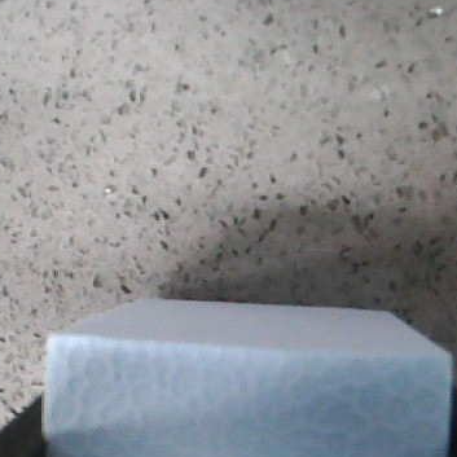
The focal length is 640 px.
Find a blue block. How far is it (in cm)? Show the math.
Pixel: (232, 435)
Endpoints: (45, 434), (448, 434)
Size in pixels = 448 - 45 = 403 px
Physical size ≈ 5.7 cm
Depth = focal length × physical size / size in pixels = 640 × 5.7 / 403 = 9.1 cm
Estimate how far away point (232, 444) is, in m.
0.09
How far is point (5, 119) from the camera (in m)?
0.16
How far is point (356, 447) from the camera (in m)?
0.09
